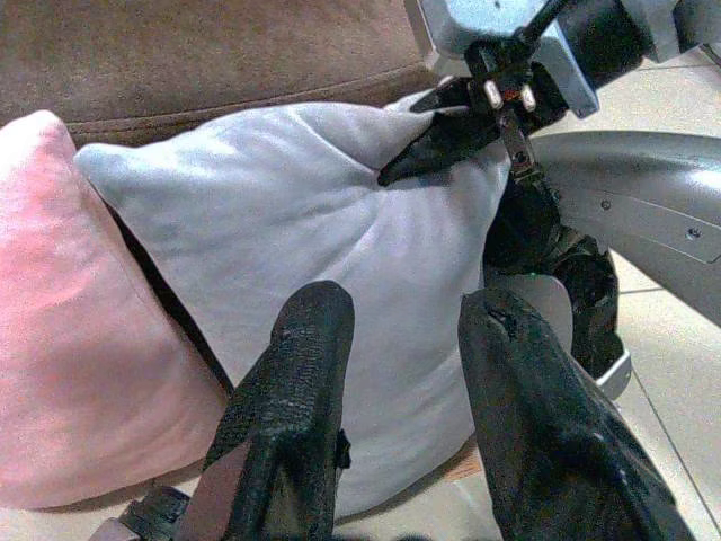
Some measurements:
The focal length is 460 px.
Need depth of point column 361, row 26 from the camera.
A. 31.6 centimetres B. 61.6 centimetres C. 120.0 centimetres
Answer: A
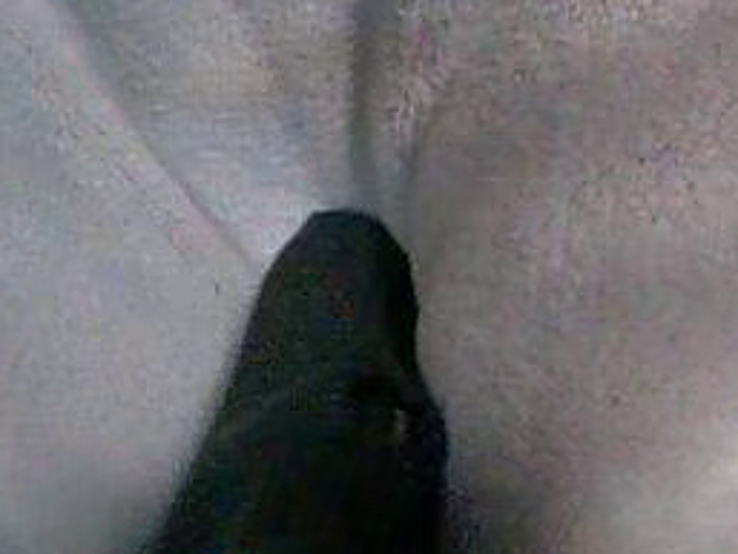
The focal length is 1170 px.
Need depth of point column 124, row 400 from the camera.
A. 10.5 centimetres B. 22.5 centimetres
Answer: A
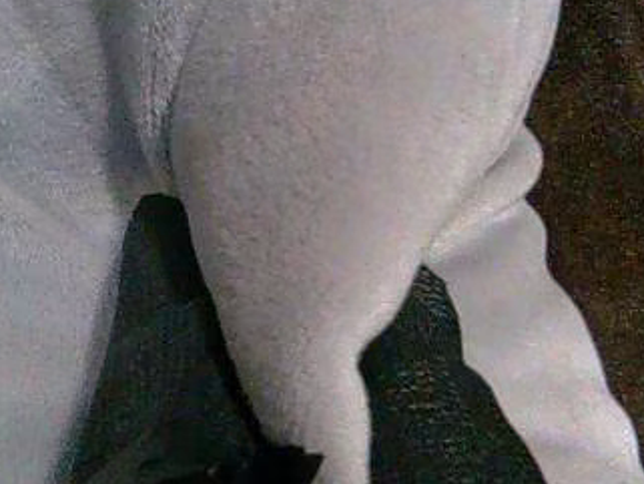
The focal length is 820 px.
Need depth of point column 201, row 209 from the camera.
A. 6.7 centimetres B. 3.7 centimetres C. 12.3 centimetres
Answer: A
